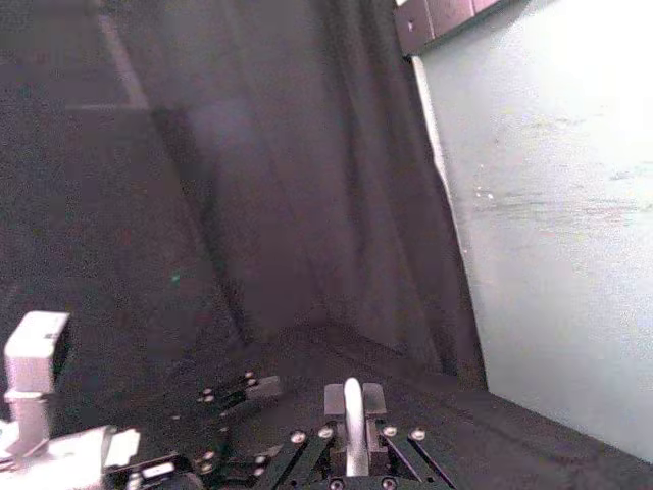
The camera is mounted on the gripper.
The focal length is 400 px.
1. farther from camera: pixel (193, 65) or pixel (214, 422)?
Pixel (193, 65) lies farther out.
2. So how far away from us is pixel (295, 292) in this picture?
Roughly 0.865 meters.
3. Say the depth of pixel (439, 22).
0.688 meters, roughly.
